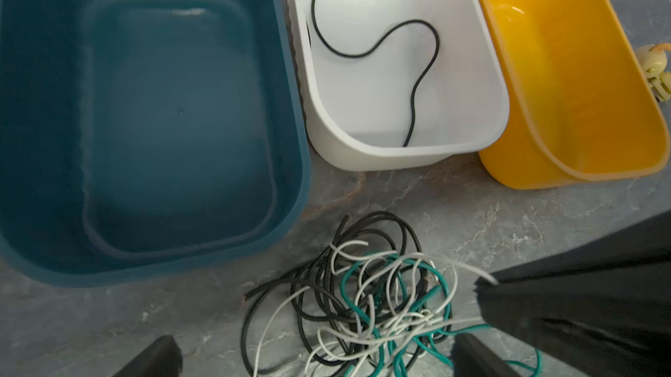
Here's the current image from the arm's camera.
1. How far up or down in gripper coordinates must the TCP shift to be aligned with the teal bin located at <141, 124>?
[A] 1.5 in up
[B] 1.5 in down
A
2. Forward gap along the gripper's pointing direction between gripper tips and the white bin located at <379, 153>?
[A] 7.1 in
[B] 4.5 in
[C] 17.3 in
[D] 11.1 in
B
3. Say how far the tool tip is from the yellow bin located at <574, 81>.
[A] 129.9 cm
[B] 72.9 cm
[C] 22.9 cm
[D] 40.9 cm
D
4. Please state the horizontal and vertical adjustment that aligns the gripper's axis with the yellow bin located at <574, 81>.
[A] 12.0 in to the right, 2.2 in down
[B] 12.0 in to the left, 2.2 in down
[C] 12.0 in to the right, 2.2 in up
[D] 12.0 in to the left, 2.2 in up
C
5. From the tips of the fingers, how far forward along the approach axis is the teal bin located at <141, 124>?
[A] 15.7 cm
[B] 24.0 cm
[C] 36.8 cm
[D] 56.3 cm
A
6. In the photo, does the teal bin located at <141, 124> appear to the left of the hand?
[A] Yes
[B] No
A
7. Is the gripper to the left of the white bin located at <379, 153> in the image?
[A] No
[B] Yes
B
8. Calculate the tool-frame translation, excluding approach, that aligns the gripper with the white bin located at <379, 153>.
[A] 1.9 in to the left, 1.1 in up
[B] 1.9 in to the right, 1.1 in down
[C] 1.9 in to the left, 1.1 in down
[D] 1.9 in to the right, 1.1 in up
D
